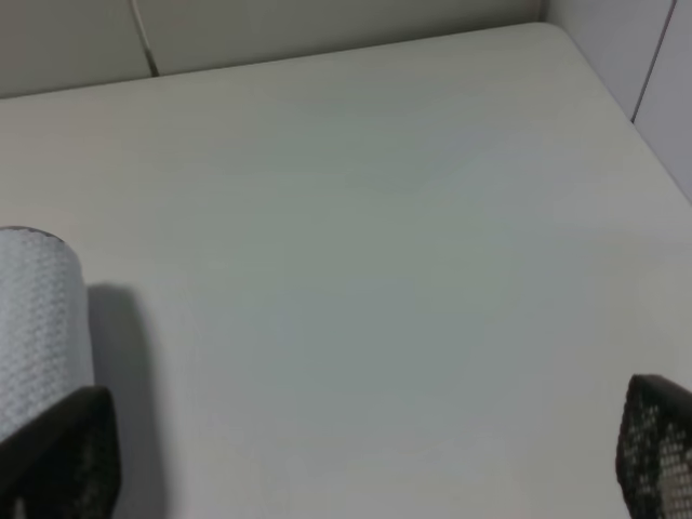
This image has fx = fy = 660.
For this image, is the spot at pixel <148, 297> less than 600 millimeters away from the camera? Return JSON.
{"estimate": true}
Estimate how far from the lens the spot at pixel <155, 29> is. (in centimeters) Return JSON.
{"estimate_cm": 63.0}
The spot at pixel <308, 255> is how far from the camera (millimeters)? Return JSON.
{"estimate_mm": 494}
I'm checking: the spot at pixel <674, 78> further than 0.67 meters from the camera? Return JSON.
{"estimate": false}
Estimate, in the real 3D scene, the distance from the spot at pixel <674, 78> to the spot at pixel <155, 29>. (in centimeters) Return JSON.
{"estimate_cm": 45.7}
